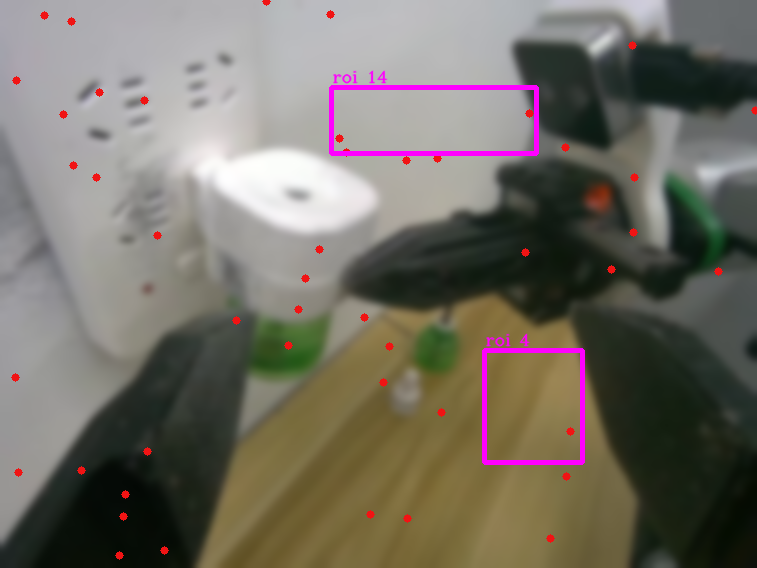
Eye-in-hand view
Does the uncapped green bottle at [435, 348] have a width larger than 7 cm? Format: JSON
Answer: {"answer": false}
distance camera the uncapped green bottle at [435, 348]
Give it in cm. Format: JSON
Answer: {"answer_cm": 43.2}
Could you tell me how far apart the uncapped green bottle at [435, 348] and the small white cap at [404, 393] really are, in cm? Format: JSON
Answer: {"answer_cm": 5.9}
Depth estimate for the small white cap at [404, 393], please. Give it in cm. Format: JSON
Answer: {"answer_cm": 39.4}
